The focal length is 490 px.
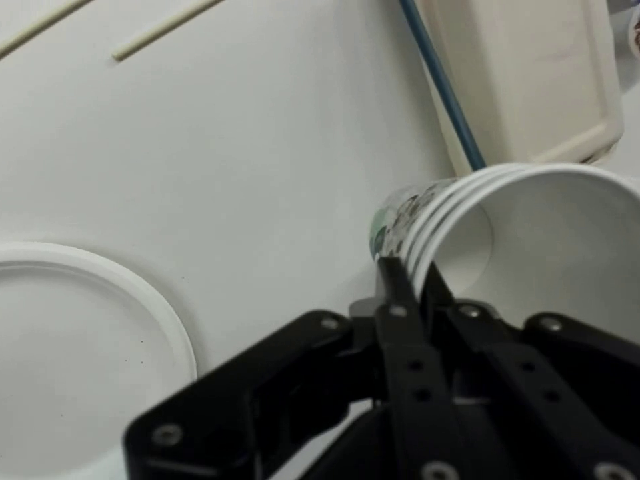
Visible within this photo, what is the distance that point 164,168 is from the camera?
358mm

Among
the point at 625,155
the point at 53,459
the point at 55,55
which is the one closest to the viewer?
the point at 55,55

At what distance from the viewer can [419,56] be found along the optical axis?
0.393 meters

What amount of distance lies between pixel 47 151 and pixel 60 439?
0.222m

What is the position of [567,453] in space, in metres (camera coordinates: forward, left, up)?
(0.073, -0.037, -0.032)

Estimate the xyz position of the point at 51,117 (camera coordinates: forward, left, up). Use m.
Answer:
(0.328, 0.181, 0.083)

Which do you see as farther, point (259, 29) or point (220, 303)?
point (220, 303)

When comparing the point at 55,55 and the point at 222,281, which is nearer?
the point at 55,55

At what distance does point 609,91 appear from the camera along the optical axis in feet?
1.213

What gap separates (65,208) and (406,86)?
0.275m

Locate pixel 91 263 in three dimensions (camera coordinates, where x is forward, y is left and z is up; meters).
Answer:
(0.342, 0.160, -0.016)

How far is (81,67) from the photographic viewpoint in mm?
326

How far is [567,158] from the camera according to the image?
37.3 cm

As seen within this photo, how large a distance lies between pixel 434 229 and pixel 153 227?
0.261 metres

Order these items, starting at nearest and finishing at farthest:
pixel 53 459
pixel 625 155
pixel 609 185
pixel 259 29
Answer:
pixel 609 185 < pixel 259 29 < pixel 53 459 < pixel 625 155

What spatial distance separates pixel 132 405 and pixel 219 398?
340mm

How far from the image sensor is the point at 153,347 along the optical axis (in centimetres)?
38.1

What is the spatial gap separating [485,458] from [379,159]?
340 millimetres

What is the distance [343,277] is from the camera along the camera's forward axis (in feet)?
1.394

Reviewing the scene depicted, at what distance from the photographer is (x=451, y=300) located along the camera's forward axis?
13.7 cm

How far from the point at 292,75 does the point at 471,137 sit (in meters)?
0.144

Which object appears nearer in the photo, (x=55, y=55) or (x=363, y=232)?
(x=55, y=55)

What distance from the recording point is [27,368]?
0.361 metres
